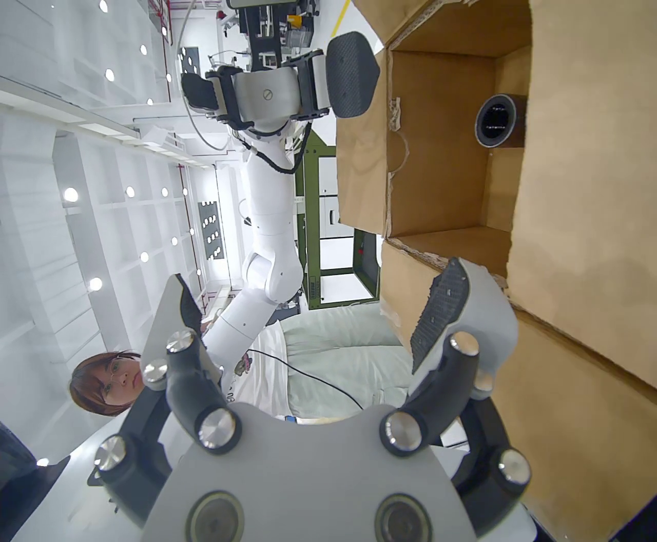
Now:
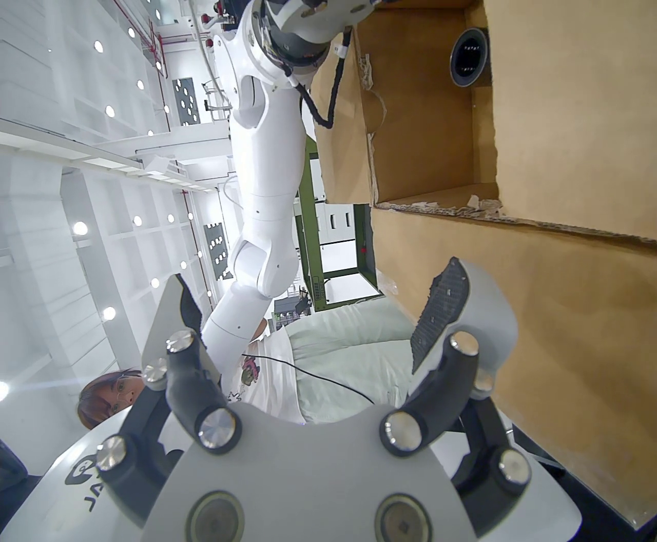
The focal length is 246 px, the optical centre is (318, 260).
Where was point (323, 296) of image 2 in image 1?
[318, 295]
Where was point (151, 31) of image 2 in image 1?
out of view
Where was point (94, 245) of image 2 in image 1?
[84, 213]
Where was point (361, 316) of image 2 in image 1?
[355, 319]
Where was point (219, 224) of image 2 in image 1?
[214, 202]
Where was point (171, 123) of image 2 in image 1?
[172, 93]
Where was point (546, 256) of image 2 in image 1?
[536, 348]
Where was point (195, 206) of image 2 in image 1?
[190, 182]
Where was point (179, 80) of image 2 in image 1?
[185, 48]
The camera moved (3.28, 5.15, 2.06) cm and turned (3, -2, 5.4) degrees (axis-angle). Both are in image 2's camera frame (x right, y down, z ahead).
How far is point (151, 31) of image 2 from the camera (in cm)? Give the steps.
Match in image 1: out of view, so can't triangulate
Estimated depth ≈ 521.2 cm
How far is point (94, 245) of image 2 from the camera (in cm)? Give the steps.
Match in image 1: (84, 213)
Lens distortion: too large to triangulate
Estimated depth ≈ 445.0 cm
